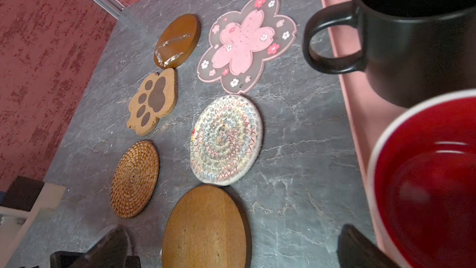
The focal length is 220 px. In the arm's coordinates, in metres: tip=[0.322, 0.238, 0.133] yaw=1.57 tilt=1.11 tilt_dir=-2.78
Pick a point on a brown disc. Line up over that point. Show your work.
Brown disc: pixel (206, 250)
Going straight down, the gripper lands at: (312, 245)
Gap right in the picture ≈ -0.101 m
Gap up in the picture ≈ -0.003 m
Picture right, in the arm's axes = (cos(yaw), sin(yaw)) = (cos(1.57), sin(1.57)) = (0.001, 1.000)
Picture up, in the arm's axes = (-sin(yaw), cos(yaw)) = (-1.000, 0.001)
Move = gap right × picture right + gap up × picture up = -0.101 × (0.001, 1.000) + (-0.003) × (-1.000, 0.001) = (0.003, -0.101) m
Target = tip + move = (0.322, 0.238) + (0.003, -0.101) = (0.325, 0.137) m
Length of the move = √(0.003² + (-0.101)²) = 0.101 m
Lined up already (within 0.02 m)? 0.101 ≥ 0.02, so no
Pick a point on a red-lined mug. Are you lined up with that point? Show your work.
Red-lined mug: pixel (463, 195)
Going straight down, the gripper lands at: (312, 245)
Gap right in the picture ≈ 0.100 m
Gap up in the picture ≈ 0.022 m
Picture right, in the arm's axes = (cos(yaw), sin(yaw)) = (cos(1.57), sin(1.57)) = (0.001, 1.000)
Picture up, in the arm's axes = (-sin(yaw), cos(yaw)) = (-1.000, 0.001)
Move = gap right × picture right + gap up × picture up = 0.100 × (0.001, 1.000) + 0.022 × (-1.000, 0.001) = (-0.022, 0.100) m
Target = tip + move = (0.322, 0.238) + (-0.022, 0.100) = (0.300, 0.338) m
Length of the move = √((-0.022)² + 0.100²) = 0.102 m
Lined up (within 0.02 m)? 0.102 ≥ 0.02, so no
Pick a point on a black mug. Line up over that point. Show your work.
Black mug: pixel (428, 25)
Going straight down, the gripper lands at: (312, 245)
Gap right in the picture ≈ 0.100 m
Gap up in the picture ≈ 0.081 m
Picture right, in the arm's axes = (cos(yaw), sin(yaw)) = (cos(1.57), sin(1.57)) = (0.001, 1.000)
Picture up, in the arm's axes = (-sin(yaw), cos(yaw)) = (-1.000, 0.001)
Move = gap right × picture right + gap up × picture up = 0.100 × (0.001, 1.000) + 0.081 × (-1.000, 0.001) = (-0.081, 0.100) m
Target = tip + move = (0.322, 0.238) + (-0.081, 0.100) = (0.241, 0.338) m
Length of the move = √((-0.081)² + 0.100²) = 0.129 m
Lined up already (within 0.02 m)? 0.129 ≥ 0.02, so no
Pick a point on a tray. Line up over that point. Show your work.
Tray: pixel (351, 113)
Going straight down, the gripper lands at: (312, 245)
Gap right in the picture ≈ 0.056 m
Gap up in the picture ≈ 0.090 m
Picture right, in the arm's axes = (cos(yaw), sin(yaw)) = (cos(1.57), sin(1.57)) = (0.001, 1.000)
Picture up, in the arm's axes = (-sin(yaw), cos(yaw)) = (-1.000, 0.001)
Move = gap right × picture right + gap up × picture up = 0.056 × (0.001, 1.000) + 0.090 × (-1.000, 0.001) = (-0.090, 0.056) m
Target = tip + move = (0.322, 0.238) + (-0.090, 0.056) = (0.232, 0.294) m
Length of the move = √((-0.090)² + 0.056²) = 0.106 m
Lined up already (within 0.02 m)? 0.106 ≥ 0.02, so no
